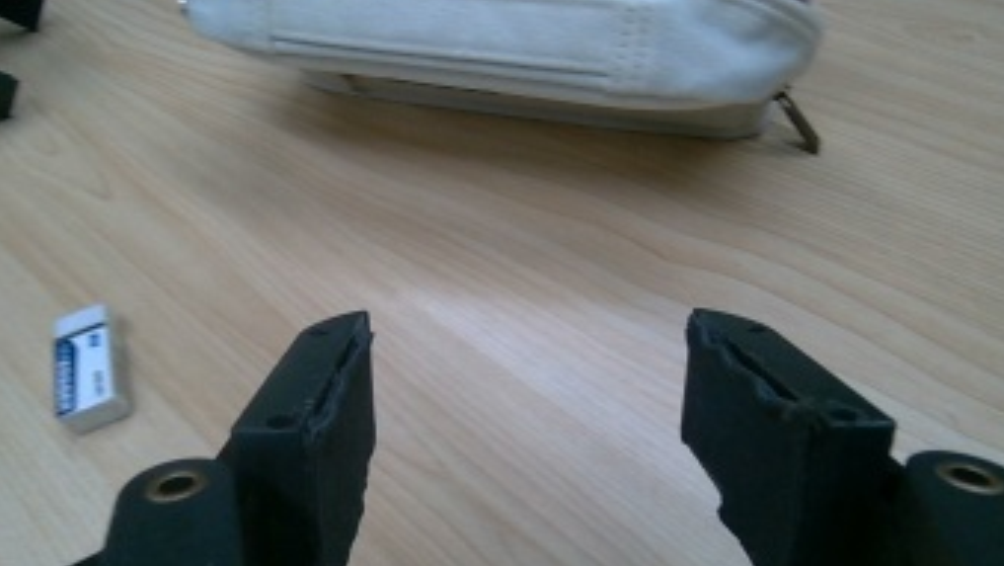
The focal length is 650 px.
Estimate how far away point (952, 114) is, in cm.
25.8
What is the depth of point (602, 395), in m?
0.20
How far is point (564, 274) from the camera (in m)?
0.23
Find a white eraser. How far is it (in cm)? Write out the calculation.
Location: (90, 392)
Edges: (55, 374), (119, 363)
Apparent span = sqrt((119 - 55)^2 + (374 - 363)^2) = 65 px
Actual span ≈ 2.0 cm
Depth = focal length * actual span / apparent span = 650 * 2.0 / 65 = 20.0 cm
